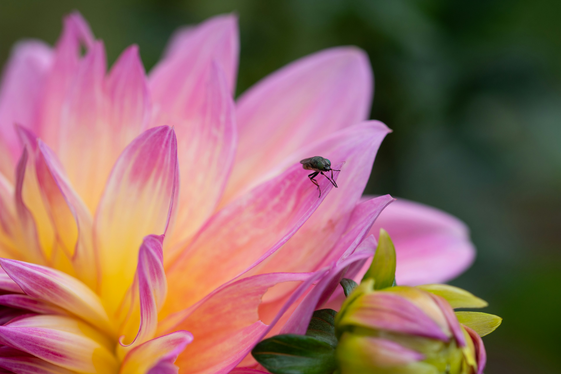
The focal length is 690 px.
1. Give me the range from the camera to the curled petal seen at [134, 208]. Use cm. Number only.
12.1
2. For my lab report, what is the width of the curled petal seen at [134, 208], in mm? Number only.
12
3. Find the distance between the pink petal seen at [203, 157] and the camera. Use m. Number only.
0.128
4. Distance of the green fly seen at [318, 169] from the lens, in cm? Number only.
11.5
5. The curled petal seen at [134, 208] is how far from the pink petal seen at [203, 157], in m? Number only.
0.016
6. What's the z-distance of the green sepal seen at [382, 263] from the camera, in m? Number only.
0.106
